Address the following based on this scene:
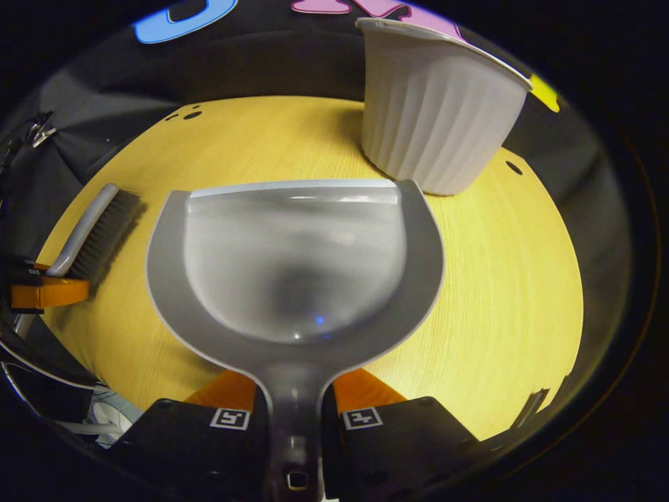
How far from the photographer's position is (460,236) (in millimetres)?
246

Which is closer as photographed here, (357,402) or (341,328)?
(357,402)

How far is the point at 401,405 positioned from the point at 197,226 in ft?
0.67

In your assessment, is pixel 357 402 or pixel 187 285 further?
pixel 187 285

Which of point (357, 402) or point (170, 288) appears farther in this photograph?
point (170, 288)

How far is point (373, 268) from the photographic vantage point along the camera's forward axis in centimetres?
17.3

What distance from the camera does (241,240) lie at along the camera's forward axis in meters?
0.17

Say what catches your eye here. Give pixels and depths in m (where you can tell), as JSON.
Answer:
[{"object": "garbage bin", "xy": [435, 118], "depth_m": 0.155}, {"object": "desktop", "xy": [506, 278]}, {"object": "dustpan", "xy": [293, 265], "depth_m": 0.170}, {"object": "broom", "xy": [98, 229]}]

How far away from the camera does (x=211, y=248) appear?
165 mm

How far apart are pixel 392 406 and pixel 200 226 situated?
0.657 feet

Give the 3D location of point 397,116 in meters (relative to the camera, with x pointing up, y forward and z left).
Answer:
(0.154, 0.183, -0.072)

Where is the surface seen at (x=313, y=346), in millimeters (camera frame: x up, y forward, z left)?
(-73, 139, 12)

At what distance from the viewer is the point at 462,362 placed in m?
0.17

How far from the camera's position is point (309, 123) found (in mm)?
367

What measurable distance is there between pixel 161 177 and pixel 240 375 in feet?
1.19

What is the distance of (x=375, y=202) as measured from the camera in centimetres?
18.9

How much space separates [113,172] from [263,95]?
1.502 ft

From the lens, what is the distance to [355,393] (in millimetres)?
88
